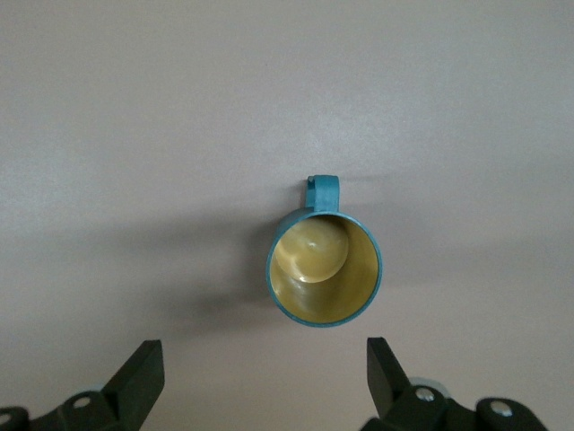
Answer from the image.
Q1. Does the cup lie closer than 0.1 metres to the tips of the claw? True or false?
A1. false

